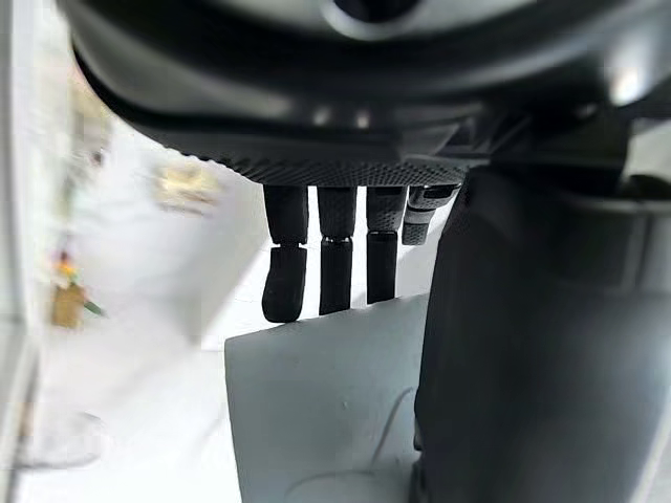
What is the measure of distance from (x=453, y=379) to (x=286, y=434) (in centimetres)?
5.1

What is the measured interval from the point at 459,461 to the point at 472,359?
0.02m

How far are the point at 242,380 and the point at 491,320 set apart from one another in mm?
74

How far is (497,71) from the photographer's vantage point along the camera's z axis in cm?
4.3

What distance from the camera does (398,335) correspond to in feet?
0.32

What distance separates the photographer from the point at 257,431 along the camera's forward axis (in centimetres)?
8.8

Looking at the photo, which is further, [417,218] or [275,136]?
[417,218]

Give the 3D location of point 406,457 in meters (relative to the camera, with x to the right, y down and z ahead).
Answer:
(0.015, 0.049, 0.081)

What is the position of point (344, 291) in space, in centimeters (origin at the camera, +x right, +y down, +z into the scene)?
(-0.3, 1.1, 14.7)

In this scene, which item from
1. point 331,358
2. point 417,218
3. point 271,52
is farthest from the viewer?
point 417,218

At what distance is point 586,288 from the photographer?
4.4 cm

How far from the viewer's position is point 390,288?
5.96 inches

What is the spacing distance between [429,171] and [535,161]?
0.99 inches

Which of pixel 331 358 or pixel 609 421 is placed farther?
pixel 331 358

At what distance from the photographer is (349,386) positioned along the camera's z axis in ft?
0.29

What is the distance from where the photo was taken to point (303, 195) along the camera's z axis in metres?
0.12

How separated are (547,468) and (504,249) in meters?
0.04

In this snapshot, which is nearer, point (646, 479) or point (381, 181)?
point (646, 479)

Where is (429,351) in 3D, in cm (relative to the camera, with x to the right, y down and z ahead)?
(1.7, 1.8, 6.8)

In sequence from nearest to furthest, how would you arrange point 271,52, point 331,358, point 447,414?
1. point 271,52
2. point 447,414
3. point 331,358

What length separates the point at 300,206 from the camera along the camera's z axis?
0.12 m

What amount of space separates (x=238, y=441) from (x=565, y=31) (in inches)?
4.29

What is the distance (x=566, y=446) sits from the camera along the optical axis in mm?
49
